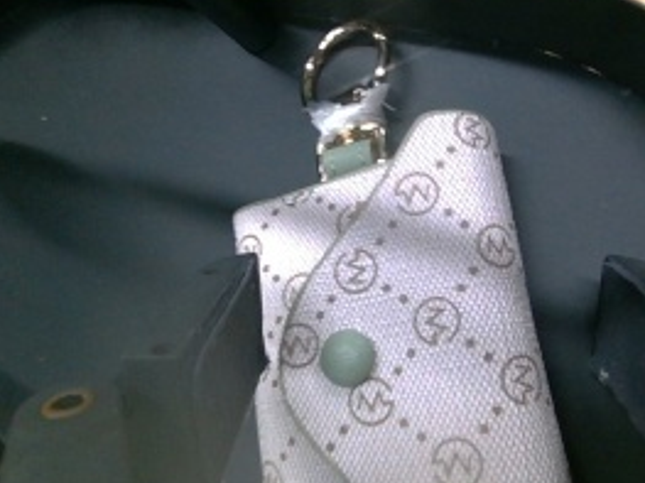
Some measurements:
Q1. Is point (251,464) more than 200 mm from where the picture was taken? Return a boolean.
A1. false

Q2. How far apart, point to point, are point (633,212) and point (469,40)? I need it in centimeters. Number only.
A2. 5.6

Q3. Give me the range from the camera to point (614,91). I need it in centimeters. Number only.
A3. 11.0

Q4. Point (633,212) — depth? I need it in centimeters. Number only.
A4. 10.4

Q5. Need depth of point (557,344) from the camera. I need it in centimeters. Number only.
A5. 10.6

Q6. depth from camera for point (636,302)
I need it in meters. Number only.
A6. 0.075

